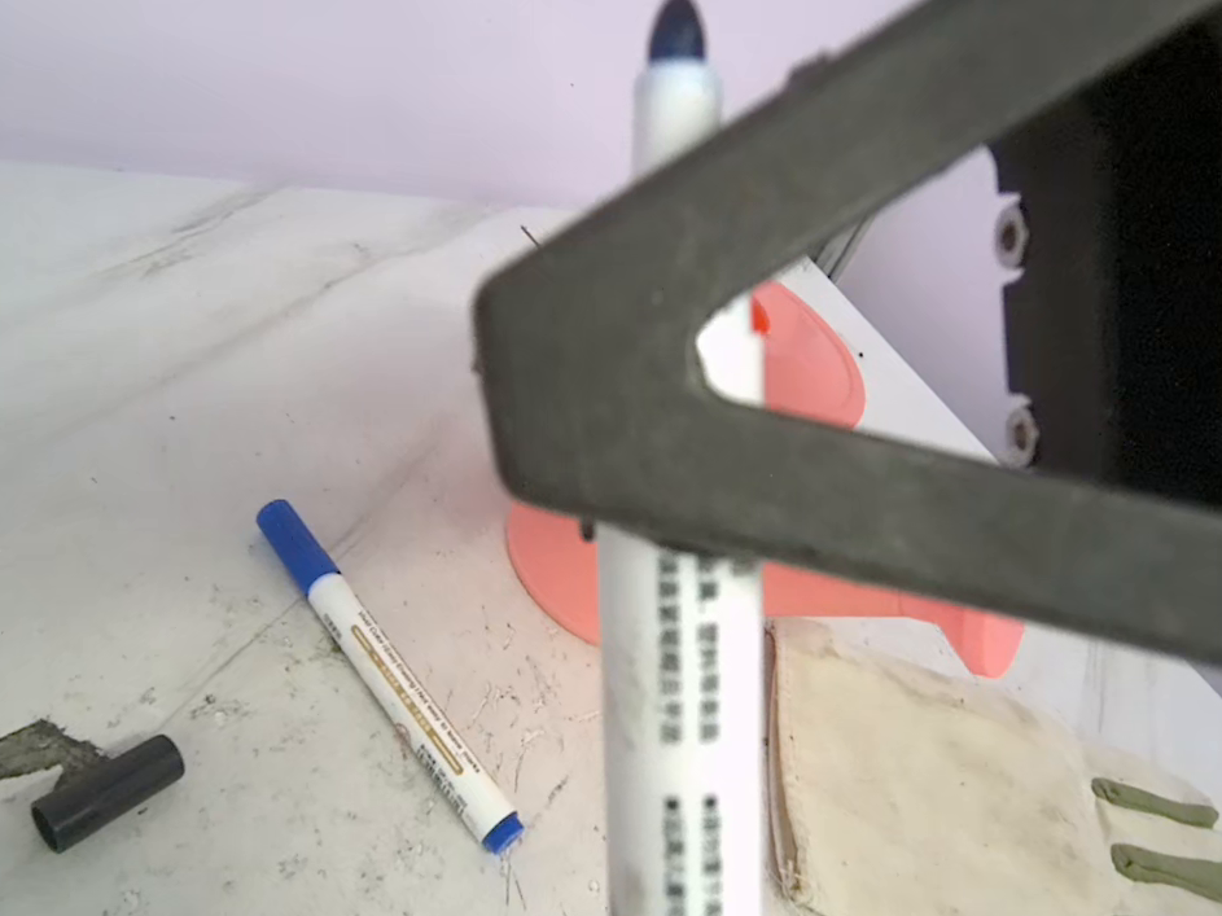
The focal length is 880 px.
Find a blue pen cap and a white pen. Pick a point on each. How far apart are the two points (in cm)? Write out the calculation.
Blue pen cap: pixel (303, 556), depth ≈ 29.9 cm
White pen: pixel (424, 730), depth ≈ 27.4 cm
Gap across the image ≈ 6.9 cm
Depth gap = 29.9 - 27.4 = 2.5 cm
Straight-line distance = √(gap across the image² + depth gap²) = √(6.9² + 2.5²) = 7.3 cm
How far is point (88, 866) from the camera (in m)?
0.22
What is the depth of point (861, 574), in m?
0.06
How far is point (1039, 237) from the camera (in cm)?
9.3
